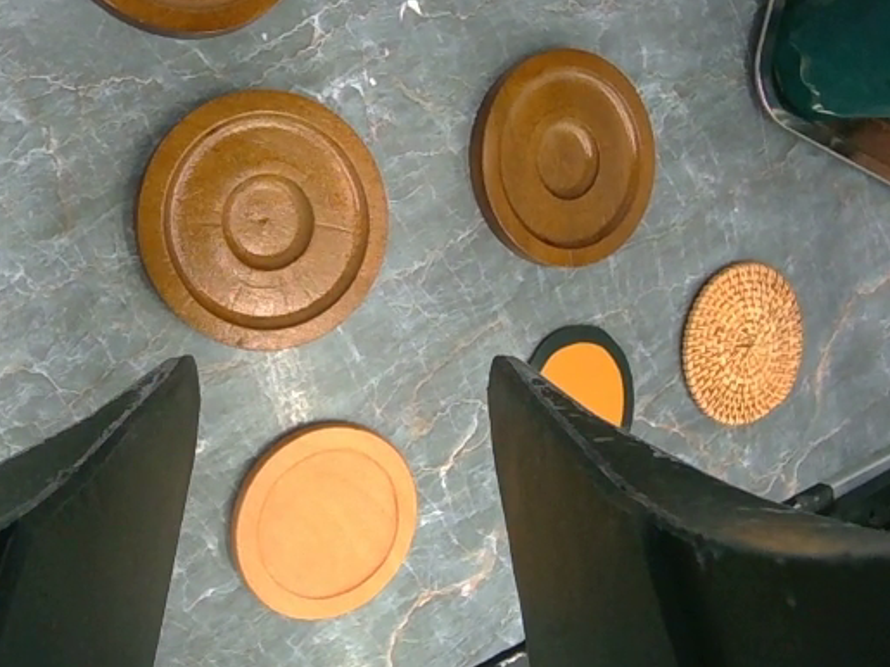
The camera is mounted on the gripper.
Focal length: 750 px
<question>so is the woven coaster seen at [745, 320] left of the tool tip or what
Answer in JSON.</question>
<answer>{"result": false}</answer>
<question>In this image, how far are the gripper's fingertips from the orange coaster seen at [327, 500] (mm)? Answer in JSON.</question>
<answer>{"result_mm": 207}</answer>
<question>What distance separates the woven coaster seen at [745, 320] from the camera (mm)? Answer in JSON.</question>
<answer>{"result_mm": 442}</answer>
